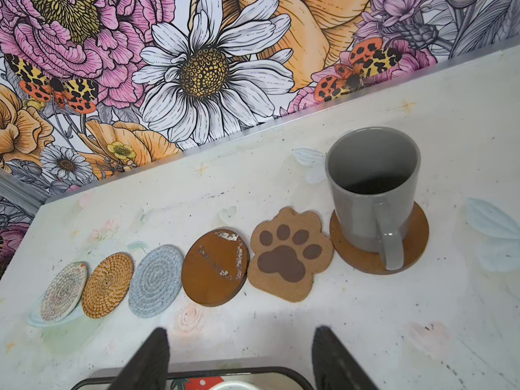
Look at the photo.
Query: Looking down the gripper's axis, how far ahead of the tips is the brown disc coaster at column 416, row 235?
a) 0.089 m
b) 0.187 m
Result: b
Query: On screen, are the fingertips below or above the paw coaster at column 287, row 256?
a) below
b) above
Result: a
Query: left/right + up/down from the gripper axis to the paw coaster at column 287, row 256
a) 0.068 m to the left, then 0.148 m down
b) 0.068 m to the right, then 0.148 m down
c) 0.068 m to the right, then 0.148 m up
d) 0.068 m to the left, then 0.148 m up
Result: b
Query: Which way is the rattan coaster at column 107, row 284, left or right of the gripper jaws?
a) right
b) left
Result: b
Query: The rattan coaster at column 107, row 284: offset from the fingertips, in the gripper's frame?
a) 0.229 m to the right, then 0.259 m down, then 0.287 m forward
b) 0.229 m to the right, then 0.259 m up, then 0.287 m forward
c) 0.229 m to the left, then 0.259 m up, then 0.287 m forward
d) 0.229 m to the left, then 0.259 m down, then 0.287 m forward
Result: d
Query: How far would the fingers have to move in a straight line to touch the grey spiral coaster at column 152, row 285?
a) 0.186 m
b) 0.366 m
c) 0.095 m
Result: b
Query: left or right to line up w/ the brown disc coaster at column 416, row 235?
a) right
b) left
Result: a
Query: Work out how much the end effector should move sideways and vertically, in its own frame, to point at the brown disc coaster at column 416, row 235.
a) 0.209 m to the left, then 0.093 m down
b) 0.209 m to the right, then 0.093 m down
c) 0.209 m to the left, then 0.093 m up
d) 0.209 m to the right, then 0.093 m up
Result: b
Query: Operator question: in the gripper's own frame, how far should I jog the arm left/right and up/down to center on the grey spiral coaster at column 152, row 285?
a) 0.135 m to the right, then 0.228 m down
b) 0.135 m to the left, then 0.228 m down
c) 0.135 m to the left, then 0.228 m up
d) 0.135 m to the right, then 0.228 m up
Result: b
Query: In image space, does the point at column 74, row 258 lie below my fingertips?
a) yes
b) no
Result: b
